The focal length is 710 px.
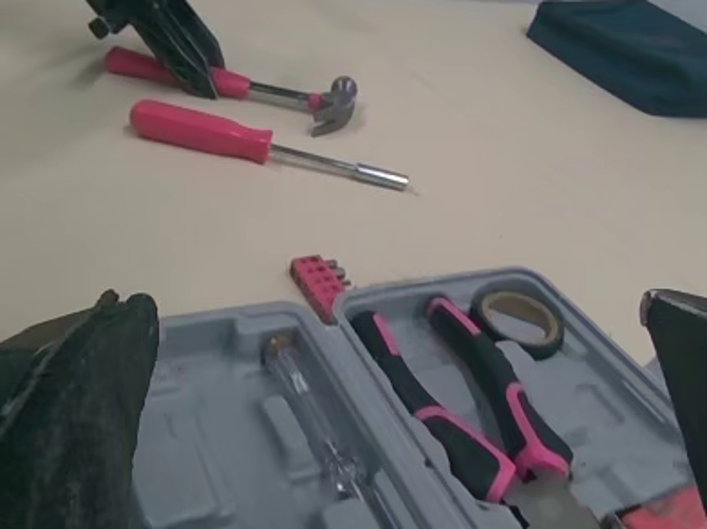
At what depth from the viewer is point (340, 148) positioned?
0.487 m

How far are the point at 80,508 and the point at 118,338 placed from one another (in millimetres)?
22

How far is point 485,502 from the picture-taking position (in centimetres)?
24.8

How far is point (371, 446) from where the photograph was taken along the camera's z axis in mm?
256

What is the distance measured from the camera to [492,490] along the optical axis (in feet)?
0.827

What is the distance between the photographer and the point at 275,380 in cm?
28.5

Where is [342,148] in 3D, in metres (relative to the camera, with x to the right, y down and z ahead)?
(-0.007, -0.080, 0.488)

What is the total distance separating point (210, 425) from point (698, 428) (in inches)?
7.90

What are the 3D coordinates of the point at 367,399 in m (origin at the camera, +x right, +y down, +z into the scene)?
(0.006, 0.050, 0.270)

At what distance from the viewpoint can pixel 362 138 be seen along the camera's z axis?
0.508 meters

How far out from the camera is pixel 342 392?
0.896 feet

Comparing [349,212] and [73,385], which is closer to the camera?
[73,385]

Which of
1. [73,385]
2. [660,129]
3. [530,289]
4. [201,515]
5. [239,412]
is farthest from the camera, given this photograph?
[660,129]

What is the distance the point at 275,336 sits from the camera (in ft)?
0.968

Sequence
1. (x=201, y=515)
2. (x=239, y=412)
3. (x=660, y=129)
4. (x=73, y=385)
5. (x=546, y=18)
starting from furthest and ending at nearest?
(x=546, y=18), (x=660, y=129), (x=239, y=412), (x=201, y=515), (x=73, y=385)

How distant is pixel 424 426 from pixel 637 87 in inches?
22.45

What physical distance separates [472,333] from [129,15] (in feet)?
1.051

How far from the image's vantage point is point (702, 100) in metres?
0.721

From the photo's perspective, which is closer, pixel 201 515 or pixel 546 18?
pixel 201 515

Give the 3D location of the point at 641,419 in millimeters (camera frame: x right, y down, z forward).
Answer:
(122, 66, 305)

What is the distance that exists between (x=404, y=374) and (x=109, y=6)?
1.090ft

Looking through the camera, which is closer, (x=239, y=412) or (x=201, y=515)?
(x=201, y=515)

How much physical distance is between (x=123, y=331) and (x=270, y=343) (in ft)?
0.670
